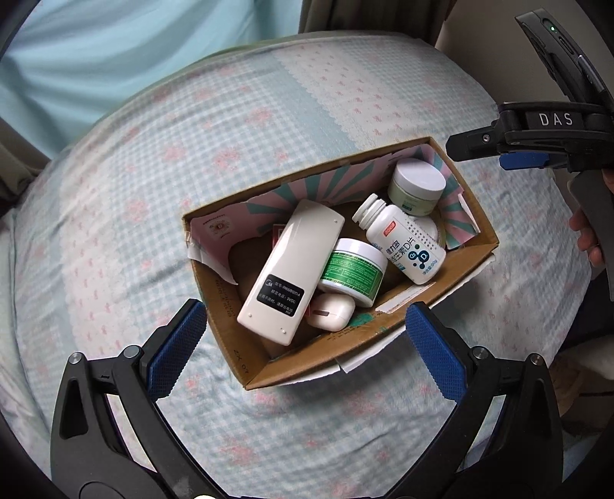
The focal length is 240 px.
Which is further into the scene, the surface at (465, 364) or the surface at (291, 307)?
the surface at (291, 307)

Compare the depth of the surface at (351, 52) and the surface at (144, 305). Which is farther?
the surface at (351, 52)

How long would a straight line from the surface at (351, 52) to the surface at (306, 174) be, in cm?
51.1 centimeters

